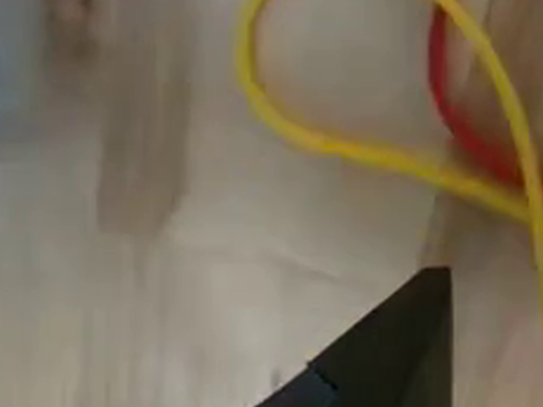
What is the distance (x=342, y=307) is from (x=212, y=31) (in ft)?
0.145

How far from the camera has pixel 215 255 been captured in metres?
0.118

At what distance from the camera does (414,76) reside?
10.2 centimetres

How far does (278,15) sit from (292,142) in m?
0.018

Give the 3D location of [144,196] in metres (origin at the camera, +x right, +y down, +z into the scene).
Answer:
(-0.017, -0.001, 0.117)

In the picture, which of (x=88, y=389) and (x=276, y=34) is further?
(x=88, y=389)

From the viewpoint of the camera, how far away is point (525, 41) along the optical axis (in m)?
0.096

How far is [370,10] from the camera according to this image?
10.0 centimetres

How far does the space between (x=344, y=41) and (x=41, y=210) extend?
5.1 centimetres

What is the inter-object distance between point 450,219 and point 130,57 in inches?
1.94

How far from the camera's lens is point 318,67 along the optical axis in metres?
0.104

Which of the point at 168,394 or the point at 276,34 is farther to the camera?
the point at 168,394

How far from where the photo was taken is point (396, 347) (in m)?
0.077

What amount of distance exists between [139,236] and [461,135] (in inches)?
1.95

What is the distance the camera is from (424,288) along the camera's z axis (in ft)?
0.302

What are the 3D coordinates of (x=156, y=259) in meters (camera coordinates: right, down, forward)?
(-0.016, 0.008, 0.120)

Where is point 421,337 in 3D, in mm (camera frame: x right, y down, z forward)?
(16, 14, 80)

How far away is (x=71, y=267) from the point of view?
12.3 centimetres

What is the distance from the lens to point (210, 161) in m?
0.113
